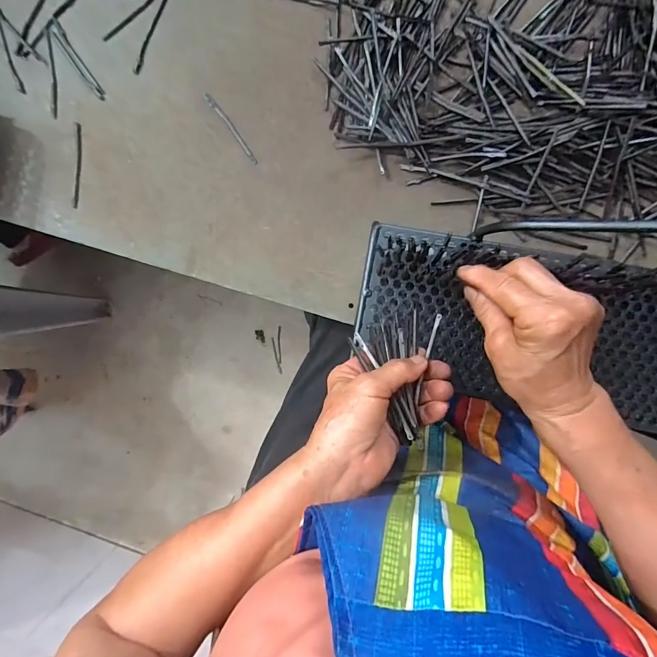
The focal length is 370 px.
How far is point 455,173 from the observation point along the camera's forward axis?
40.8 cm

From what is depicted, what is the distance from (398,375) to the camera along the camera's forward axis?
278 mm

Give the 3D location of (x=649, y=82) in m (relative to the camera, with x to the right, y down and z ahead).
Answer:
(0.336, -0.257, 0.390)

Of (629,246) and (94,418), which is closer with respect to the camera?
(629,246)

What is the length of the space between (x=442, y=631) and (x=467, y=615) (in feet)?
0.043

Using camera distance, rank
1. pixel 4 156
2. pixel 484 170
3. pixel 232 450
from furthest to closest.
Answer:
pixel 232 450, pixel 4 156, pixel 484 170

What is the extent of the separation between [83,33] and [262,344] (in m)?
0.675

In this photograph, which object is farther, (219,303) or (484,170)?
(219,303)

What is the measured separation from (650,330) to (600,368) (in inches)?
2.08

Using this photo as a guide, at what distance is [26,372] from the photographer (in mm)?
736

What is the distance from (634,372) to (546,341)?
0.536ft

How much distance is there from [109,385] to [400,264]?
39.32 inches

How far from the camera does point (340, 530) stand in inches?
8.41

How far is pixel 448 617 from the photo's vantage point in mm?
166

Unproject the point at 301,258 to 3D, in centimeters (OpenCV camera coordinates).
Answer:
(-3.1, -8.2, 43.5)

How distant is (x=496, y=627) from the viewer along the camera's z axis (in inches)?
6.15

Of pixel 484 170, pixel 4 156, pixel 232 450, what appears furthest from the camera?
pixel 232 450

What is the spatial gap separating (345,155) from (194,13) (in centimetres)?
23.5

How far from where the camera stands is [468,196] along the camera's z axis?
1.353ft

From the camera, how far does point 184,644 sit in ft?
0.862

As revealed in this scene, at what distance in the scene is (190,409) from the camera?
39.95 inches

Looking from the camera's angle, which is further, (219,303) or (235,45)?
(219,303)

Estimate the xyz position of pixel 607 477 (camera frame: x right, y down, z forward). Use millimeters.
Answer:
(189, 101, 252)
